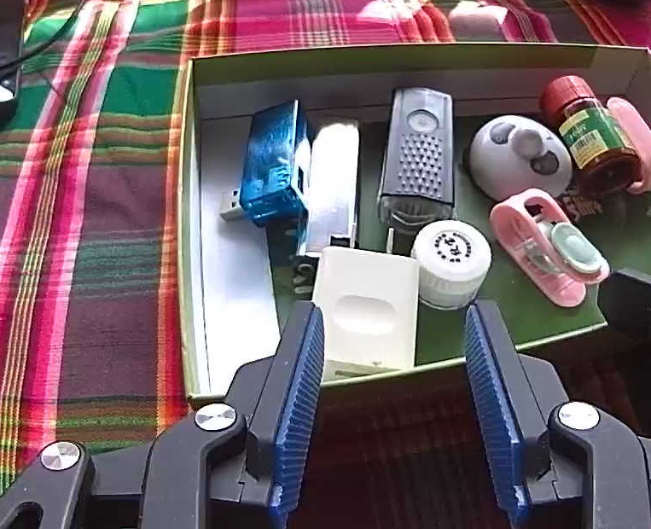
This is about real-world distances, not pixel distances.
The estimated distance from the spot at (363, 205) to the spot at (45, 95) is 0.183 meters.
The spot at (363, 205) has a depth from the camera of 0.210 meters.
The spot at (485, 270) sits 0.171 meters from the camera.
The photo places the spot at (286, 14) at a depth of 0.289 meters.
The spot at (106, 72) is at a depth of 0.252 meters.
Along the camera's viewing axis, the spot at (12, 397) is 0.160 meters out.
